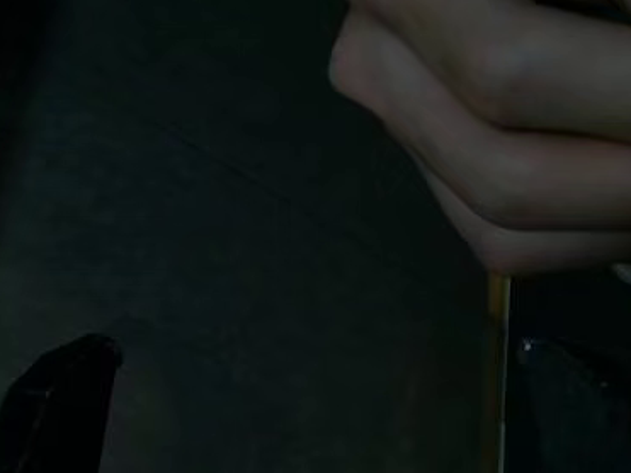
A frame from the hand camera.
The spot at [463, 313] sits 87.0 centimeters from the camera.
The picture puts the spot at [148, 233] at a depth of 53.7 centimeters.
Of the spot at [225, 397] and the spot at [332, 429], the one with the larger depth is the spot at [332, 429].
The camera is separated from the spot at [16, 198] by 45.9 centimeters.
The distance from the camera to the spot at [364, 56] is 13.0 centimeters.
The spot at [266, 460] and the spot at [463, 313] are 37.9 centimeters apart.
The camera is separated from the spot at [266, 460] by 58.0 centimeters.
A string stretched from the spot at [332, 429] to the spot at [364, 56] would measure 56.7 centimeters.
